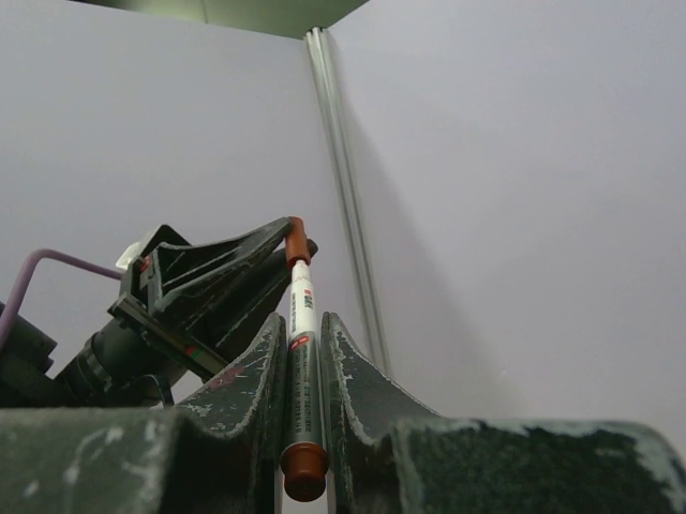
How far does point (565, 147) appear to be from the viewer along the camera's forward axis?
0.673 meters

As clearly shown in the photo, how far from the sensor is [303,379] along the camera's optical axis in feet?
0.392

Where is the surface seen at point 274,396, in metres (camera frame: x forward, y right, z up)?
(0.098, -0.015, -0.030)

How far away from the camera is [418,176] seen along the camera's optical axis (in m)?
0.858

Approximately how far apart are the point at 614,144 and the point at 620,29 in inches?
5.67

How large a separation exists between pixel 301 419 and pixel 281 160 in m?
0.823

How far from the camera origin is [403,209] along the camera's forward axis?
0.892 meters

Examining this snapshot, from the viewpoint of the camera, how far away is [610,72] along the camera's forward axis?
0.622 meters

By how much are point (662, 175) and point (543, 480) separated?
695 mm

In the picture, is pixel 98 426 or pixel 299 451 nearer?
pixel 98 426

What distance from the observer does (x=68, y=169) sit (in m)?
0.636

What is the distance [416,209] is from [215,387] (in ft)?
2.652

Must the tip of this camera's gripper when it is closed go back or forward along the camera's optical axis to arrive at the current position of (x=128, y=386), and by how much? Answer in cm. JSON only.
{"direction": "forward", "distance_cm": 11.8}

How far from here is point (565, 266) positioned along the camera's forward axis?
0.697m

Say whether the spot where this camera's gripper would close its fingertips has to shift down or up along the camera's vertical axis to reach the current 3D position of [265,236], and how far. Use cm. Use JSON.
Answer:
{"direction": "up", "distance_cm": 3.3}

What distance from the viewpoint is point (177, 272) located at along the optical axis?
0.286 metres

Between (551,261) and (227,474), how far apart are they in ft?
2.410

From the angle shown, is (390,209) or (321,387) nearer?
(321,387)

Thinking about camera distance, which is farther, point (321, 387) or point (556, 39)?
point (556, 39)

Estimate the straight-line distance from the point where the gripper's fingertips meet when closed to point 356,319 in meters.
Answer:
0.811

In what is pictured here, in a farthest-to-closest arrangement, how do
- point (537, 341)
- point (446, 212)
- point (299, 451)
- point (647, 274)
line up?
1. point (446, 212)
2. point (537, 341)
3. point (647, 274)
4. point (299, 451)

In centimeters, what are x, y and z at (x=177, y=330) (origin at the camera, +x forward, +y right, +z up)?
(24.4, -8.9, -3.9)

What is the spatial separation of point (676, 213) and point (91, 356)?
0.662 m

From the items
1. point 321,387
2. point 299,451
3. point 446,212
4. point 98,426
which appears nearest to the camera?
point 98,426

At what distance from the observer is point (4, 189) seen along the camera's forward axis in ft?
1.907

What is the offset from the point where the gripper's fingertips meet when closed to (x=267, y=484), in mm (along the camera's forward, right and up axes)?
(-68, -2, -19)

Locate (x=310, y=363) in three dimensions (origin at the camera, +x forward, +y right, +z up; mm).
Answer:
(127, -9, -29)
